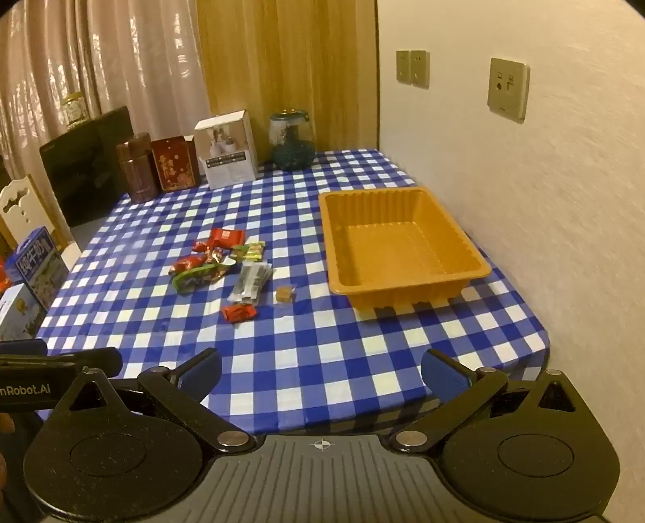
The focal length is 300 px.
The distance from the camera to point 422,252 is 19.6 inches.
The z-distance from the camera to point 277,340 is 14.8 inches.
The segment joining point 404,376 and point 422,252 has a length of 9.5 inches.
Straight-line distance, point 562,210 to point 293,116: 25.9 inches.
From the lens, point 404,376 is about 12.6 inches away.
